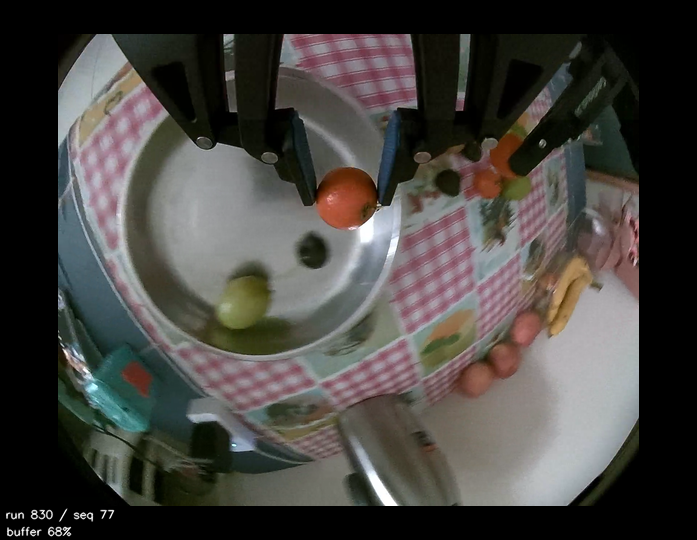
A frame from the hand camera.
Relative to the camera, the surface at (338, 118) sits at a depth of 0.150m.
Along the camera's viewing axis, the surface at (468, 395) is 0.322m out.
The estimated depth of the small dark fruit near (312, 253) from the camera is 0.176m.
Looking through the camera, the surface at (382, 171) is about 0.102m away.
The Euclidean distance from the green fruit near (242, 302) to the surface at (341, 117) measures 0.161m.
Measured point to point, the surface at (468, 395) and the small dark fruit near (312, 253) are 0.401m apart.
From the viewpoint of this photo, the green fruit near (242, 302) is 0.154m away.
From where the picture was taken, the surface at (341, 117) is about 0.148m away.
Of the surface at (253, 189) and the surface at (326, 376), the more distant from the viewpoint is the surface at (326, 376).
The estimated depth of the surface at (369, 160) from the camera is 0.168m.
